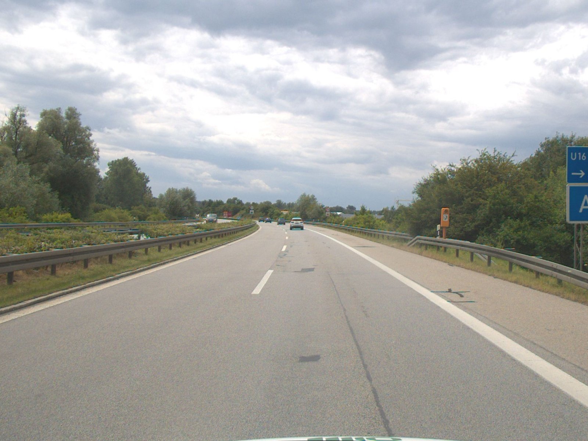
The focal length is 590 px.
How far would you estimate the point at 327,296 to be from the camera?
39.8 feet

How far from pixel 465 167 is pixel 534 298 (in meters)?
22.5

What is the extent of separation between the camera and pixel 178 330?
843 centimetres

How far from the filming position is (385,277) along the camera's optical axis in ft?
52.3

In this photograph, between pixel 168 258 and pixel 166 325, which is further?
pixel 168 258

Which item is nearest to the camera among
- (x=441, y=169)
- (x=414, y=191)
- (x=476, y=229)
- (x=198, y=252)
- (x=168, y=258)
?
(x=168, y=258)

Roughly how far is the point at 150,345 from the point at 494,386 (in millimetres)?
4217

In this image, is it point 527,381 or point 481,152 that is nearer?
point 527,381

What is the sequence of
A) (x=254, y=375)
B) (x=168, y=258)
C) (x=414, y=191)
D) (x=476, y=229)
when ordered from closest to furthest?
(x=254, y=375)
(x=168, y=258)
(x=476, y=229)
(x=414, y=191)

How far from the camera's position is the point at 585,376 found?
568cm

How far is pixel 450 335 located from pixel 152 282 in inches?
363

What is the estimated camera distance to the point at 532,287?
13.3m

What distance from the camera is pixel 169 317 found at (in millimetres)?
9725

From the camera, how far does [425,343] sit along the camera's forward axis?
24.2 feet

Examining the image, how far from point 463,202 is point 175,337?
2512cm

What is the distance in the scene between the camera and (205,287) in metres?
14.0

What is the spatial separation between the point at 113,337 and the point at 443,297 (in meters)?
6.52

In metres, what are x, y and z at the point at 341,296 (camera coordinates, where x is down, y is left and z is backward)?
(1.48, -0.98, -12.12)

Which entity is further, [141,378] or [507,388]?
[141,378]

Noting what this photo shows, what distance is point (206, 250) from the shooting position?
3007 centimetres

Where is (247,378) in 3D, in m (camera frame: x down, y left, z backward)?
(1.48, 0.46, -5.86)

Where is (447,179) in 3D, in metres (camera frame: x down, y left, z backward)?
(-2.21, -8.77, -33.43)

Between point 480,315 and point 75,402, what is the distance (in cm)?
657
